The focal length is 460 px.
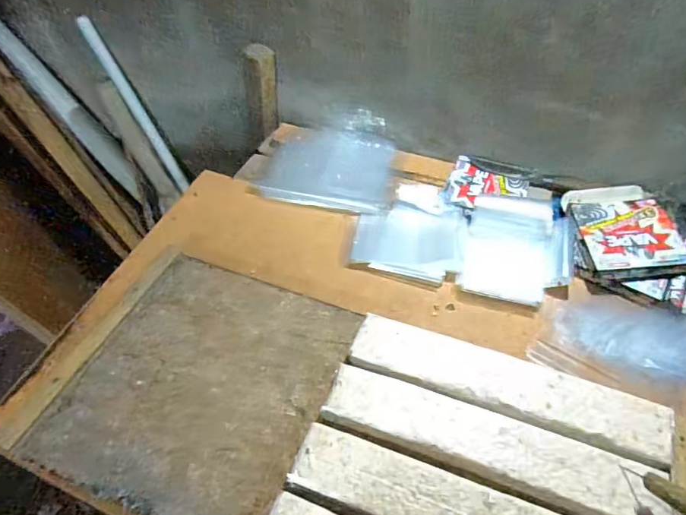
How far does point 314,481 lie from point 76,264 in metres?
1.269

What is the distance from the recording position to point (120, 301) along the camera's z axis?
687mm

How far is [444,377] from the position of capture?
0.559 metres

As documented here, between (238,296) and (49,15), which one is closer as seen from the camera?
(238,296)

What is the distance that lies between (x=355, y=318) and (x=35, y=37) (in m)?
1.077

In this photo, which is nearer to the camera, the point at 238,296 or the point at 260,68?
the point at 238,296

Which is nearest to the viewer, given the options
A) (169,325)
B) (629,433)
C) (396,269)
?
(629,433)

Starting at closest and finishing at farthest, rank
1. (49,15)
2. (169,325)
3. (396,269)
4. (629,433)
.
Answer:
(629,433) < (169,325) < (396,269) < (49,15)

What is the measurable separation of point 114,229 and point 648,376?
4.653 feet

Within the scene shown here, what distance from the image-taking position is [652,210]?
2.359 feet

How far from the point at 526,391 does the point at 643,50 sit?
48.0 cm

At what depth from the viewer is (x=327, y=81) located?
0.880m

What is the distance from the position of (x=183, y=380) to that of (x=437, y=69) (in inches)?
24.72

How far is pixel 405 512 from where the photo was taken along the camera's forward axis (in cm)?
47.1

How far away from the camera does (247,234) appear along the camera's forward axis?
0.801 metres

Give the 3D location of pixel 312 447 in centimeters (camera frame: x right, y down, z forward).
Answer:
(-3.3, 20.7, 50.6)

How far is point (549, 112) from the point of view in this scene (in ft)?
2.377

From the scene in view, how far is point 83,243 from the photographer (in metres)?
1.467

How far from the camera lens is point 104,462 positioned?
54.3cm

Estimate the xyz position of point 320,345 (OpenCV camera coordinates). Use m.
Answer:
(-0.031, 0.122, 0.637)

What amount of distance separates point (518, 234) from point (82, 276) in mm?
1344

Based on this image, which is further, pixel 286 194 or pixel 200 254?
pixel 286 194

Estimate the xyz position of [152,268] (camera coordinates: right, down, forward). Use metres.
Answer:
(-0.297, 0.017, 0.726)
